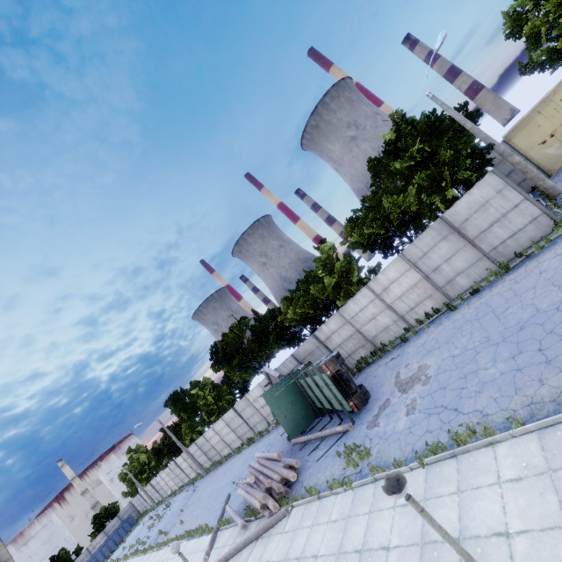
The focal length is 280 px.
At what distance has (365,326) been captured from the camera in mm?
18297

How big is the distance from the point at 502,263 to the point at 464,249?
176cm

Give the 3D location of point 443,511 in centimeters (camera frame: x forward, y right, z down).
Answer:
(651, 375, 534)

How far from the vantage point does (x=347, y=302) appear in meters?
18.3

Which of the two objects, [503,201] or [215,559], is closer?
[503,201]

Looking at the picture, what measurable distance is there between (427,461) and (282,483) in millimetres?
8629

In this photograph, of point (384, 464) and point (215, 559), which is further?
point (215, 559)

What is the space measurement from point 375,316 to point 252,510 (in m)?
12.3

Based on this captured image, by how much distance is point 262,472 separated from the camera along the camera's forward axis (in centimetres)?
1617

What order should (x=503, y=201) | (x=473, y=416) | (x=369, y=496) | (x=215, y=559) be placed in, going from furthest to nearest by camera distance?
(x=215, y=559) > (x=503, y=201) > (x=369, y=496) > (x=473, y=416)

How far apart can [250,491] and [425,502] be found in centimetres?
1099

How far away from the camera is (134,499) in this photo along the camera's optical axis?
5662 cm

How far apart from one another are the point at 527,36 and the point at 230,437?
49.2m

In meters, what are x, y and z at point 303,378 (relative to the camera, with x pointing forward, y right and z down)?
(16.55, 1.32, 5.77)

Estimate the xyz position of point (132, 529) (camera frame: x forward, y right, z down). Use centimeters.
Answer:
(5016, -2657, 4444)

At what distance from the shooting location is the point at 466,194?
13328 mm

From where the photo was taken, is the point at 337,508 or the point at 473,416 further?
the point at 337,508

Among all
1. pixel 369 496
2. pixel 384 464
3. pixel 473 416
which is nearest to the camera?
pixel 473 416

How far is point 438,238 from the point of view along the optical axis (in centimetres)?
1473

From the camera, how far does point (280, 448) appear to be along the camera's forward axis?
1952cm

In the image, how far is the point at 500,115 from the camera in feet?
255

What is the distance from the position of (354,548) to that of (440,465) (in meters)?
3.30

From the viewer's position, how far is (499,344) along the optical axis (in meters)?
9.44
